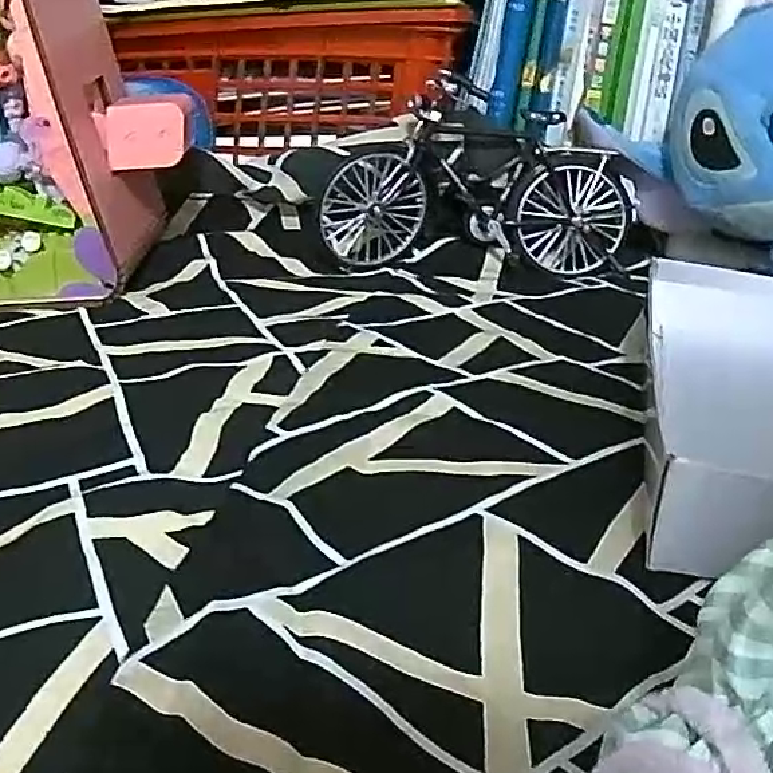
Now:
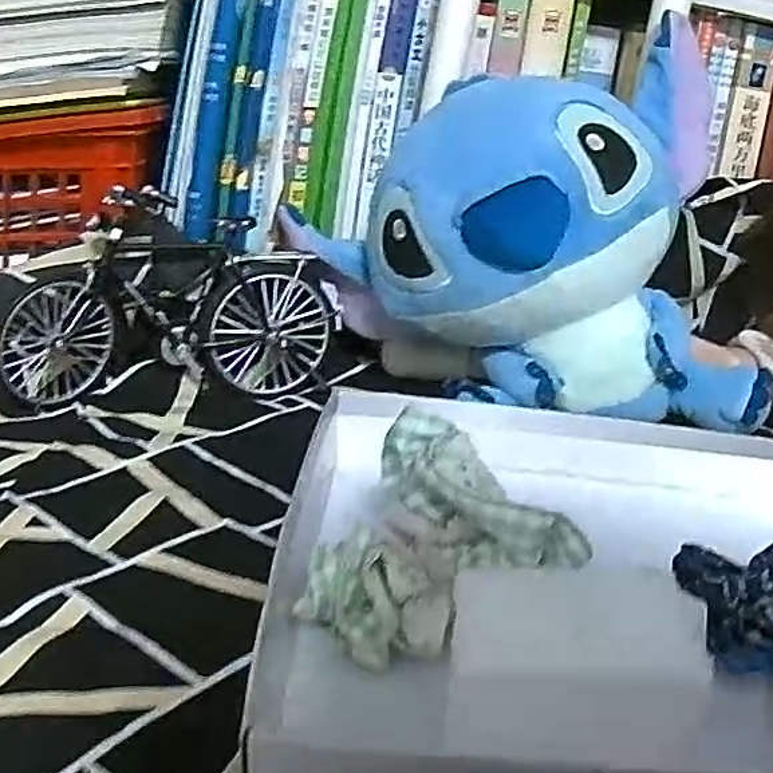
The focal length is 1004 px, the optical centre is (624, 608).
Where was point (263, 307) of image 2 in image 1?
[567, 194]
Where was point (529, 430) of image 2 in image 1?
out of view
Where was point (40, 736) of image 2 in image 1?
[429, 487]
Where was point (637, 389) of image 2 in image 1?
out of view
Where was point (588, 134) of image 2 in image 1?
out of view
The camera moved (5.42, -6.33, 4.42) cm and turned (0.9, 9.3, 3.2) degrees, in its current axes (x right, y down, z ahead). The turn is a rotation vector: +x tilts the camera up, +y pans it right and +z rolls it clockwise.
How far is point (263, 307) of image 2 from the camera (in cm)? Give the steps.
In image 1: (567, 194)
Lens distortion: too large to triangulate
Depth by eye ≈ 46.6 cm
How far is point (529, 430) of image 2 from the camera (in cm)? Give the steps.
In image 1: out of view, so can't triangulate
Depth by eye ≈ 42.8 cm
